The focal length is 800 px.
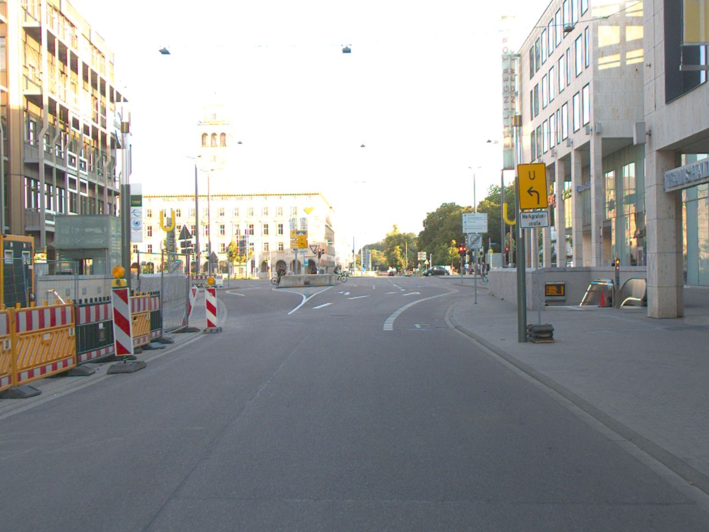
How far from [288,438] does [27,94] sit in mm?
48962

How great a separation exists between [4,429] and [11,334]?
231cm

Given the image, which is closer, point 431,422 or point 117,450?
point 117,450

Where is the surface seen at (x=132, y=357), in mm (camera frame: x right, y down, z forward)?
(-3977, 1569, 14562)

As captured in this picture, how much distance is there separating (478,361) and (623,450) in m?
6.50

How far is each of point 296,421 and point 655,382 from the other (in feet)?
15.9

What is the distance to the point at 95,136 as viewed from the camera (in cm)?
6556

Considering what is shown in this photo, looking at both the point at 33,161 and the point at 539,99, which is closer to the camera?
the point at 33,161

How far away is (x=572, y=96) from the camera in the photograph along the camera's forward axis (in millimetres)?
56202

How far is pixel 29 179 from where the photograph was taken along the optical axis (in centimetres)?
5165

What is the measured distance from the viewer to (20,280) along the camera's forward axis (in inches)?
1081

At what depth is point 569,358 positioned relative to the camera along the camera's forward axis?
13.0 m

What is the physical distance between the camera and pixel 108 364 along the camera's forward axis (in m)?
13.7

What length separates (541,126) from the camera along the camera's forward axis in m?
66.6

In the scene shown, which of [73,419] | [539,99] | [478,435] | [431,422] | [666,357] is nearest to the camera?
[478,435]

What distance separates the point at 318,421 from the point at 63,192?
54406 mm

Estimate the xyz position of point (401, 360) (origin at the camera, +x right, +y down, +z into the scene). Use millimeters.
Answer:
(785, 1519, 13551)

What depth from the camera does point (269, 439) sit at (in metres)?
7.13

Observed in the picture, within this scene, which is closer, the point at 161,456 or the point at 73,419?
the point at 161,456

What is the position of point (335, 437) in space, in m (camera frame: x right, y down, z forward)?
(-0.17, 1.46, 7.19)

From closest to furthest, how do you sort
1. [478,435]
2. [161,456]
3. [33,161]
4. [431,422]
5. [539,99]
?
1. [161,456]
2. [478,435]
3. [431,422]
4. [33,161]
5. [539,99]

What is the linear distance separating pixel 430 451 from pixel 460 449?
0.27m

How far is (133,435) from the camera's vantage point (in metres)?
7.42
